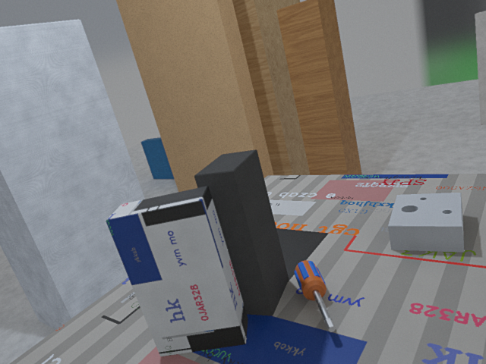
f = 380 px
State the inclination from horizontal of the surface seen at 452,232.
90°

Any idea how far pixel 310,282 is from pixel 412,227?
120 mm

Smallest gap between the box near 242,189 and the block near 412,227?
110 mm

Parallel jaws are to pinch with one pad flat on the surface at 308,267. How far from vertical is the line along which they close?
8°

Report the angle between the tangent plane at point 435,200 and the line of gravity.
90°

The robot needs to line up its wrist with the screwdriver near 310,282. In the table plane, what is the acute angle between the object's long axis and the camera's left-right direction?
86°

